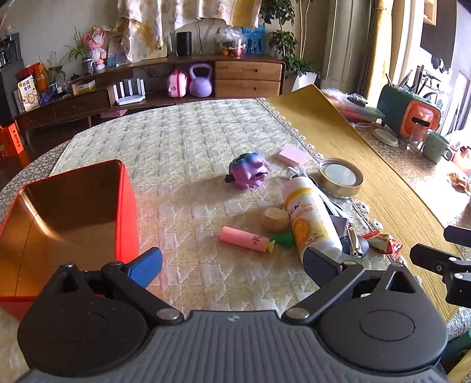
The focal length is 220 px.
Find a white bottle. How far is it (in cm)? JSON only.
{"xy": [313, 228], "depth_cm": 20.9}
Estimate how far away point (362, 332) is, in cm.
4.6
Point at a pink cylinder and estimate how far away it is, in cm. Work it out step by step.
Location: (231, 236)
Edge pixels: (221, 232), (272, 247)
Size in pixels = √((272 − 221)² + (247 − 232)²) = 53 px
Actual size ≈ 5.8 cm
Depth = focal length × actual size ÷ size in pixels = 220 × 5.8 ÷ 53 = 24.1 cm
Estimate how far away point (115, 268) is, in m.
0.086
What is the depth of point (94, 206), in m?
0.266
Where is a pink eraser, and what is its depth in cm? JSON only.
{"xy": [291, 156], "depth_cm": 36.4}
